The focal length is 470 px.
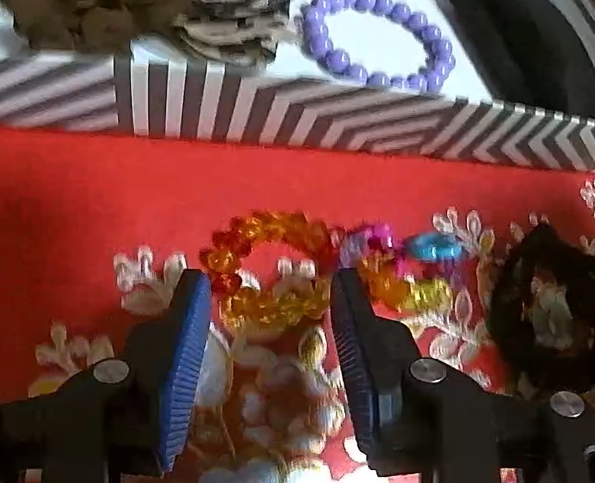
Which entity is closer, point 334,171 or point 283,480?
point 283,480

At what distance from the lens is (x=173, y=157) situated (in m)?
0.147

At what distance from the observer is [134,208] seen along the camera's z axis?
137 millimetres

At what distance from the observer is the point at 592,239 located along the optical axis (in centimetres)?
18.4

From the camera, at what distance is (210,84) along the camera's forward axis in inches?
4.79

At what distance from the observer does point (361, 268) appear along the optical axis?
144 mm

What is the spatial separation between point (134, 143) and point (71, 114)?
0.077ft

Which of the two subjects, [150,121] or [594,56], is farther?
[594,56]

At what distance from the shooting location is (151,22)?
0.135m

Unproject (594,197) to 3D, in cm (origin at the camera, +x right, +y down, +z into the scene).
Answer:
(14.5, -1.5, 19.5)

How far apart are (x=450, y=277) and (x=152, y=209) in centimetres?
10.1

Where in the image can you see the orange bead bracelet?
(265, 268)

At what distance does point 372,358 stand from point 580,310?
0.117m

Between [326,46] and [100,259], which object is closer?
[100,259]

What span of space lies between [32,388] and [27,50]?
12.1 centimetres

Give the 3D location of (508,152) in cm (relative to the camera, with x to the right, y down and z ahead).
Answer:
(8.5, -3.3, 17.3)

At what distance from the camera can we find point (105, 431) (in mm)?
68

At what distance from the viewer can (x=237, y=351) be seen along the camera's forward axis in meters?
0.130

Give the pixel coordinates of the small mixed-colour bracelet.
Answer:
[398,260]
